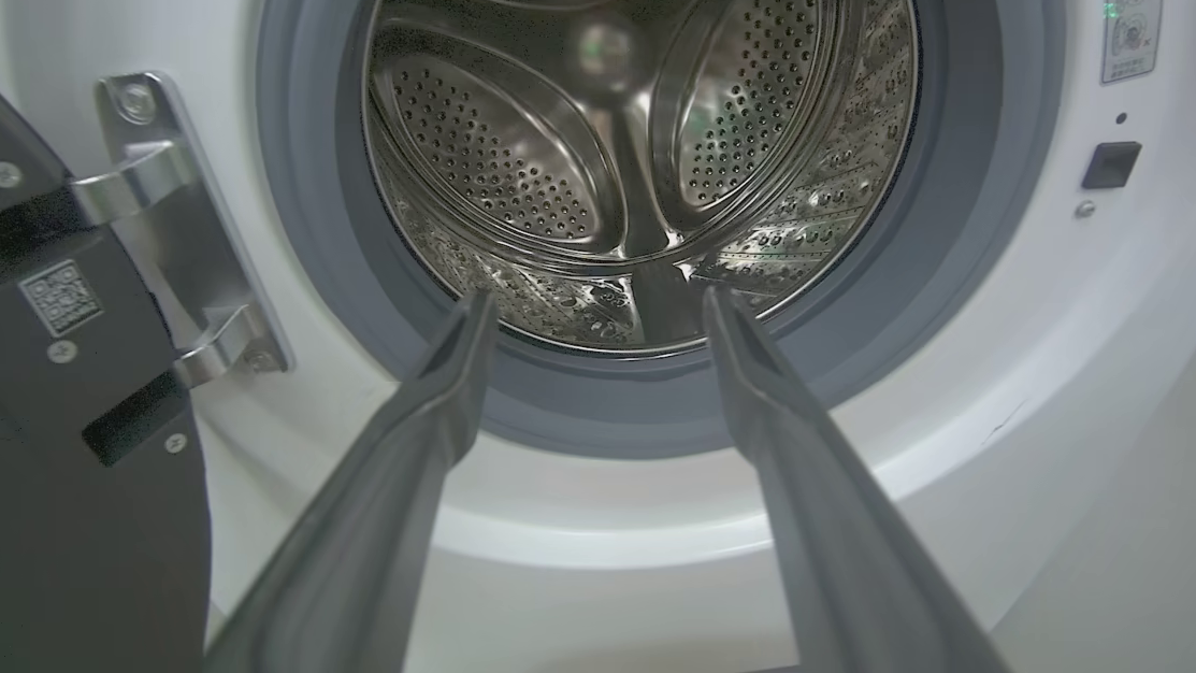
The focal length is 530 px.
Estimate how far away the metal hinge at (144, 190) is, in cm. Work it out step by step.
Actual size ≈ 12.2 cm
Edge pixels: (99, 84), (223, 373)
Size in pixels = √((223 - 99)² + (373 - 84)²) = 314 px
Depth = focal length · actual size / size in pixels = 530 · 12.2 / 314 = 20.6 cm
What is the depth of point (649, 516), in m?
0.355
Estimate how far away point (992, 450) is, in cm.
31.6
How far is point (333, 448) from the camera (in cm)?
29.8
